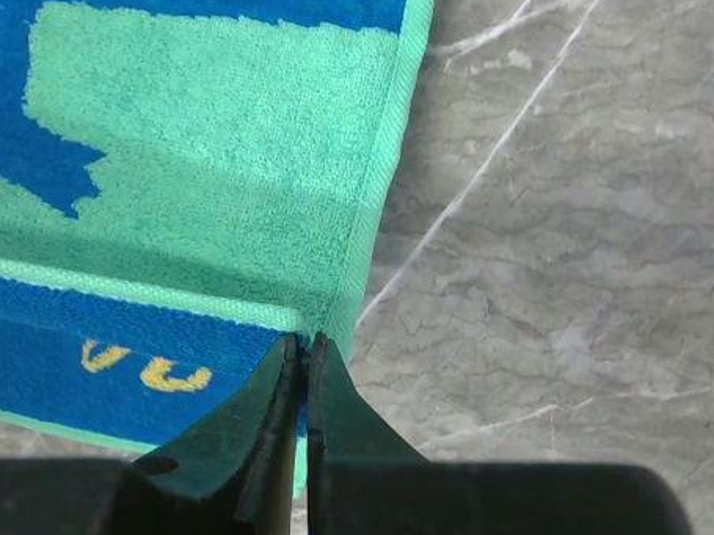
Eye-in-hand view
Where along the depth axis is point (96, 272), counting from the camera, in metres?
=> Looks like 0.220 m.
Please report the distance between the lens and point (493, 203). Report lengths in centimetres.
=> I'd say 23.2 cm.
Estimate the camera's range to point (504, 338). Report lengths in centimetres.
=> Its depth is about 24.4 cm.
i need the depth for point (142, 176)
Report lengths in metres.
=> Point (142, 176) sits about 0.218 m away.
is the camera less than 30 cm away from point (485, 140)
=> yes
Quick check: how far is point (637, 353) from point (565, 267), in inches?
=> About 1.8 in apart.
